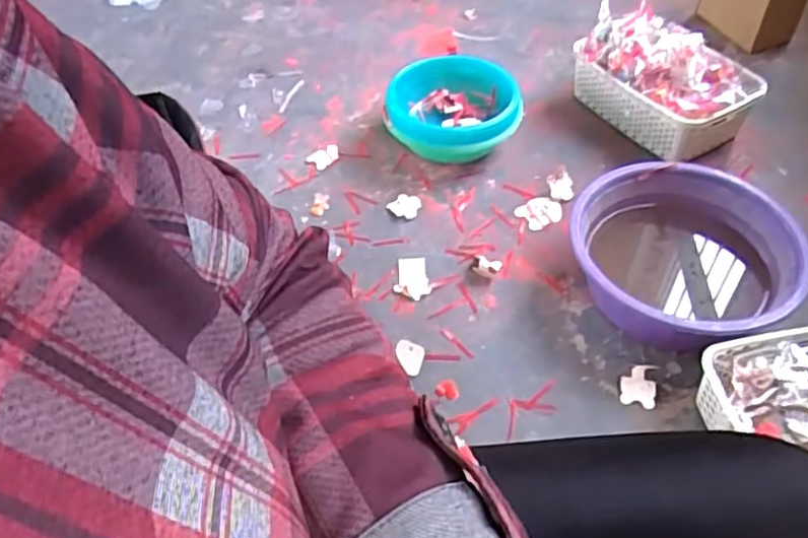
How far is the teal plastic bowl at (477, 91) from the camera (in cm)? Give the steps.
Edges: (382, 109), (524, 109)
True size ≈ 25.2 cm
Size in the image = 524 - 382 = 142 px
Focal length ≈ 650 px
Distance from the camera = focal length × true size / size in the image = 650 × 25.2 / 142 = 115.4 cm
